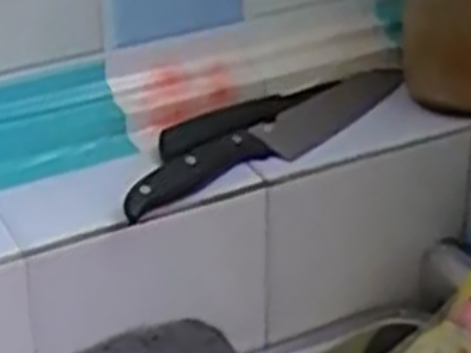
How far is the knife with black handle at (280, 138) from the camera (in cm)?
65.1
